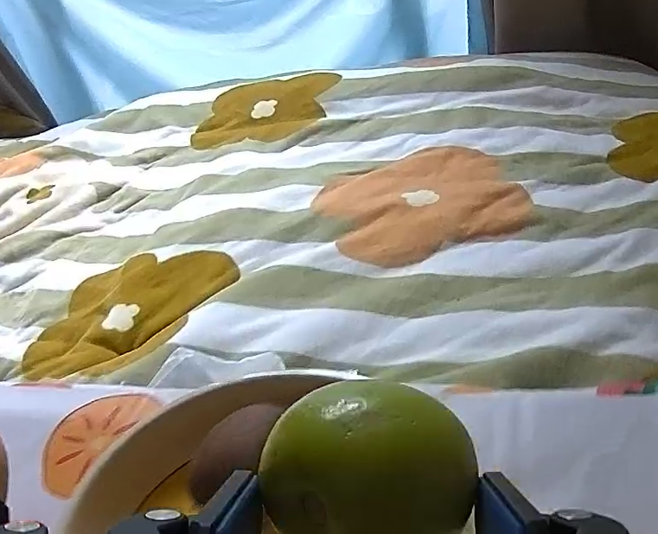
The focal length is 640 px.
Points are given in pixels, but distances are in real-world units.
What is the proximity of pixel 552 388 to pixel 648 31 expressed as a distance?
3.436 feet

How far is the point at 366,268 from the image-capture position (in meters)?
0.76

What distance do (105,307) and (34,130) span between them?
3.598ft

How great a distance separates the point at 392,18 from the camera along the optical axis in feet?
4.92

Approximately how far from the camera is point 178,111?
128.7 cm

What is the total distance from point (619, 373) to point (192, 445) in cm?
40.1

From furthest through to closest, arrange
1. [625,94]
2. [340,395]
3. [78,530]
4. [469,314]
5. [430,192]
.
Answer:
[625,94]
[430,192]
[469,314]
[78,530]
[340,395]

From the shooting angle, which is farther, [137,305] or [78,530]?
[137,305]

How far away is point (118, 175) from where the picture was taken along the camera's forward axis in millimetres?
1139

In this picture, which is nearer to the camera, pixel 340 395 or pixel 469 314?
pixel 340 395

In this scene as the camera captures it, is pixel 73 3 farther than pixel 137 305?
Yes

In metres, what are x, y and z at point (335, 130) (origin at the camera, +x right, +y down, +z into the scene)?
(0.009, -0.230, 1.073)

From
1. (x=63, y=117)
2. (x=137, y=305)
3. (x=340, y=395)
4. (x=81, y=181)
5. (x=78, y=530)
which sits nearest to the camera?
(x=340, y=395)

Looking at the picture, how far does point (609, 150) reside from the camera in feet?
2.87

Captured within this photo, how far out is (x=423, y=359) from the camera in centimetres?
62.7

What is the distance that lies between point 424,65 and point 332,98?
0.21m

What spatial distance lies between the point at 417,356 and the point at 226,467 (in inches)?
14.73

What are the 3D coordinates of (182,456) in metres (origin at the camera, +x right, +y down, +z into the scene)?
(-0.079, 0.099, 0.325)

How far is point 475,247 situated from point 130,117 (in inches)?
34.46

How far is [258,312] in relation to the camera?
0.72 m

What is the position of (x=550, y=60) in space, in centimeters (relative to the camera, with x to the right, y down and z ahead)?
(42.6, -41.4, 117.2)

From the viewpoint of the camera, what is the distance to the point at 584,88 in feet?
3.44

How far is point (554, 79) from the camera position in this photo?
1.08 metres
